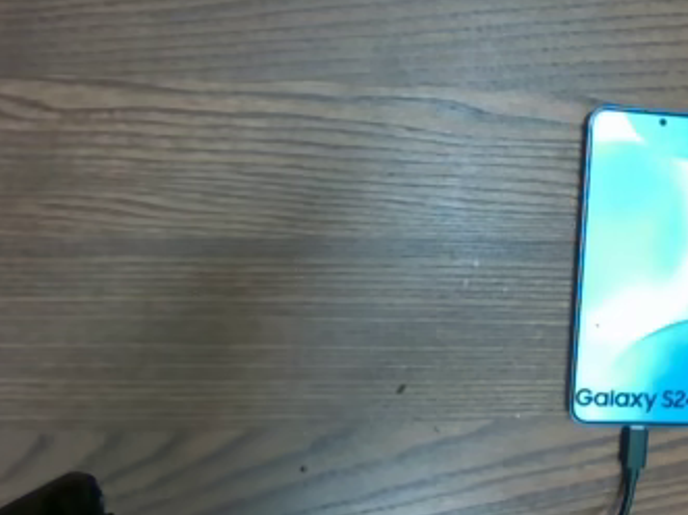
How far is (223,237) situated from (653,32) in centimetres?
23.5

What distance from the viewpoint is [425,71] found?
0.325 m

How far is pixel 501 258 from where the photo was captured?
0.328 metres

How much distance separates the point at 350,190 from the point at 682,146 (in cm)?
16.6

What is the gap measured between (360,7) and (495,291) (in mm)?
151

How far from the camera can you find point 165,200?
1.077ft

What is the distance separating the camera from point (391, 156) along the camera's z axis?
0.326m

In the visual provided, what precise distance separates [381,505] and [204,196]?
0.174m

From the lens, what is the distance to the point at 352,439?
1.093ft

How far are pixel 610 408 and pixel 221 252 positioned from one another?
20.5cm

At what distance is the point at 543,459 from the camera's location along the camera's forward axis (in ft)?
1.092

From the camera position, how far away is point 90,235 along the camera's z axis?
1.081ft

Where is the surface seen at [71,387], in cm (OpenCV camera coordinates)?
(-12.5, 6.1, 33.3)

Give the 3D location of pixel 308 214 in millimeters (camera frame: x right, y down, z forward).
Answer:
(-16, -20, 328)

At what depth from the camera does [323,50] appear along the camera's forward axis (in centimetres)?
32.5

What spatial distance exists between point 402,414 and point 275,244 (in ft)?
0.340

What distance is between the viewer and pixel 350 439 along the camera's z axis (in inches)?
13.12

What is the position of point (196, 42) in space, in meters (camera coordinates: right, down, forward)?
(-0.066, -0.099, 0.325)
